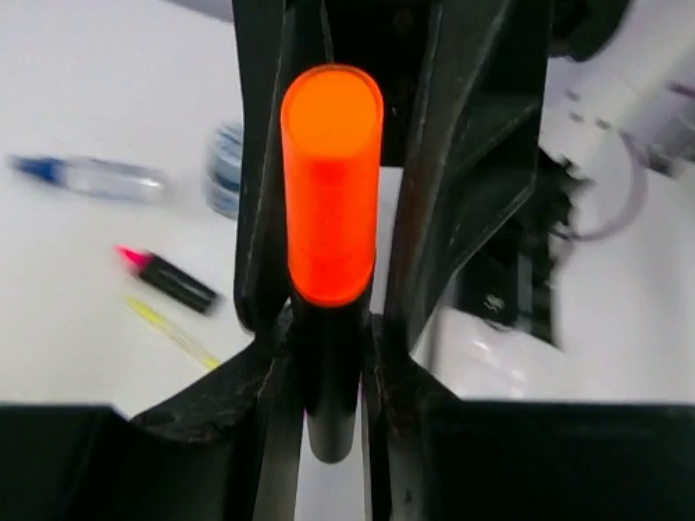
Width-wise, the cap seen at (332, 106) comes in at 15 mm.
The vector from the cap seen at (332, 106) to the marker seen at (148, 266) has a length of 426 mm.
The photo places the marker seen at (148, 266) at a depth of 467 mm.
